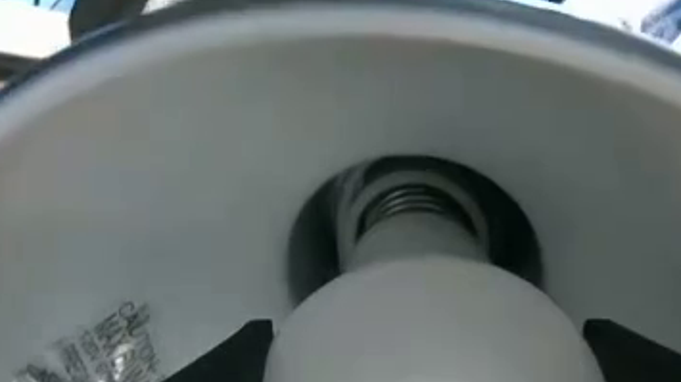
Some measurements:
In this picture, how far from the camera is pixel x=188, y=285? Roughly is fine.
13 centimeters

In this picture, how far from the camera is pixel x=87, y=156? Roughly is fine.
10 centimeters

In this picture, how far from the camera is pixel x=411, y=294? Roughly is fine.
9 centimeters

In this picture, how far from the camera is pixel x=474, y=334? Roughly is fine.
8 centimeters

